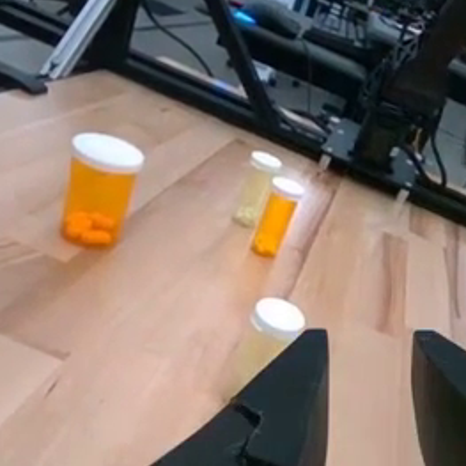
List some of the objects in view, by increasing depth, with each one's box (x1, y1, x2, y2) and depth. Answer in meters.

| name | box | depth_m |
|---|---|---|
| clear pill bottle | [225, 298, 307, 399] | 0.297 |
| orange pill bottle | [62, 133, 144, 248] | 0.370 |
| orange pill bottle | [252, 177, 305, 257] | 0.454 |
| clear pill bottle | [232, 151, 282, 227] | 0.488 |

